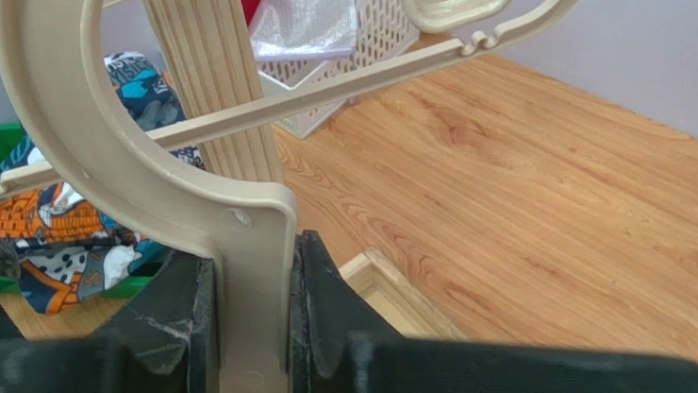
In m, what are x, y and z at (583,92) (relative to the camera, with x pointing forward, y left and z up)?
(0.830, -0.299, 0.136)

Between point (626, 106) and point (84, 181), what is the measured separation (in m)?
0.810

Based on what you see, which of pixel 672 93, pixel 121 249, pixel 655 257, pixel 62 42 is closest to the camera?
pixel 62 42

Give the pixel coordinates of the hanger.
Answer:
(43, 15)

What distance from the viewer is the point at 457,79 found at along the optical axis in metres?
0.863

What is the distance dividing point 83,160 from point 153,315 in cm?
3.2

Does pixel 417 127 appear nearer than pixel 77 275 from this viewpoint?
No

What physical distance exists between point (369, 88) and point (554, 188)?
1.499ft

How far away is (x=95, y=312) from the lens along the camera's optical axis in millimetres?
676

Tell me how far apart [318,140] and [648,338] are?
428 mm

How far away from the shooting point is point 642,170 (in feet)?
2.451

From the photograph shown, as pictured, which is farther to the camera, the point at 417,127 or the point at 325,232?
the point at 417,127

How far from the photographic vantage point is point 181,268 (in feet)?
0.351

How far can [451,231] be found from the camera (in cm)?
71.4

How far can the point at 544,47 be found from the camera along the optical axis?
0.824 metres

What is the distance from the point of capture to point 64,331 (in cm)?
66.6

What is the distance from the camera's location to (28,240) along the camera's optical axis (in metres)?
0.569

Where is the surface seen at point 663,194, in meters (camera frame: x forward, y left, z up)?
(0.726, -0.344, 0.004)
